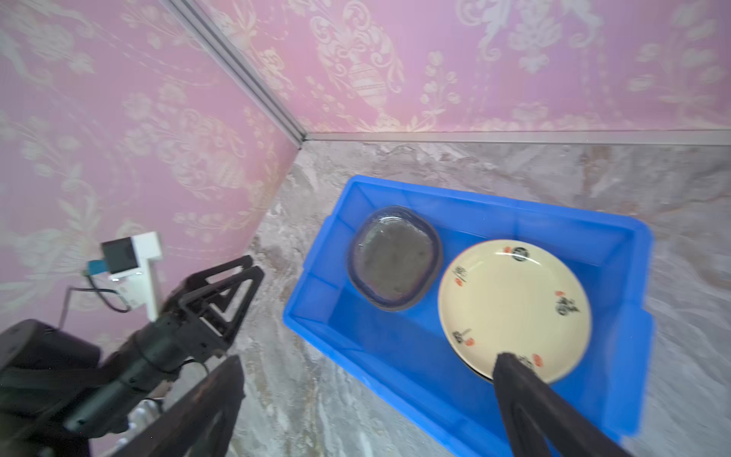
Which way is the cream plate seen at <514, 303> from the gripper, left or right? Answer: Hmm, right.
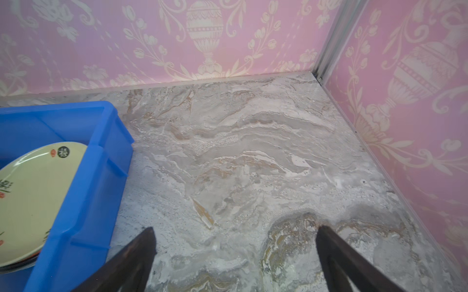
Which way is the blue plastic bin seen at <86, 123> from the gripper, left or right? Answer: Hmm, left.
